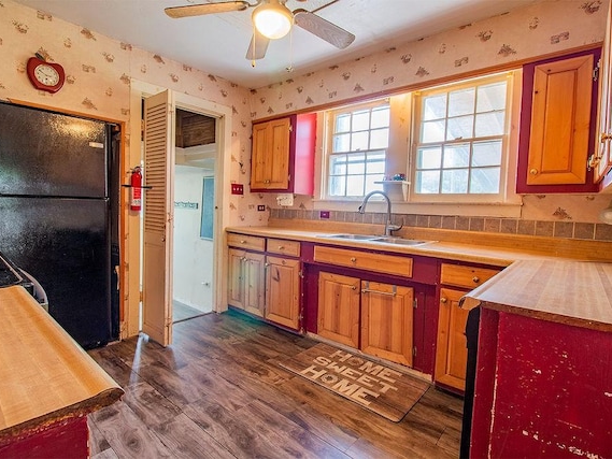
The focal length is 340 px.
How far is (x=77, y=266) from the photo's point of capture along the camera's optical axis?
2.46m

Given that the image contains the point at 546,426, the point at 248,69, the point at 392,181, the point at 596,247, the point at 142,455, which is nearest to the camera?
the point at 546,426

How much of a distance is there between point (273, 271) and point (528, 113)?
2.19 meters

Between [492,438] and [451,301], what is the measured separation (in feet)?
3.58

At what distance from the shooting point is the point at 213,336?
114 inches

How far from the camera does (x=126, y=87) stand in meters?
2.75

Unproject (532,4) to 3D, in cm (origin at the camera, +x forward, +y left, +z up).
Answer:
(207, -138, 137)

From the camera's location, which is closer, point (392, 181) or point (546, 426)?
point (546, 426)

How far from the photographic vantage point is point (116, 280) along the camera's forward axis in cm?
269

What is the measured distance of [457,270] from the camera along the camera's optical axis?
6.58 ft

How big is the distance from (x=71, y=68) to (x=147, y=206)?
3.67ft

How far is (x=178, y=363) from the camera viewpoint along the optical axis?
7.84 ft

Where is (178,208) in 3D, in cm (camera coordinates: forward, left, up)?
(441, 166, 28)

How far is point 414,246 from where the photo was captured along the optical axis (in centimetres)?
224

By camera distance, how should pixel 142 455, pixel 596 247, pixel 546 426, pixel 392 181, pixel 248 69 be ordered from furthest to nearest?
pixel 248 69
pixel 392 181
pixel 596 247
pixel 142 455
pixel 546 426

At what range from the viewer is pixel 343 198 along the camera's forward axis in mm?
3279

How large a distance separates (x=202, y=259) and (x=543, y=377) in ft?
11.7

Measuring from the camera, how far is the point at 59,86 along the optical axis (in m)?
2.38

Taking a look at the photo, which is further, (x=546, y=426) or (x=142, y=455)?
(x=142, y=455)

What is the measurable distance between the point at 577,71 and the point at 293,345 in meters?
2.55

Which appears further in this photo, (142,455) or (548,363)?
(142,455)

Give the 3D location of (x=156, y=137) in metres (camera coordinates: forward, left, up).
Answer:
(2.66, 1.18, 0.73)

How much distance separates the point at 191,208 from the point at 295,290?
2002mm
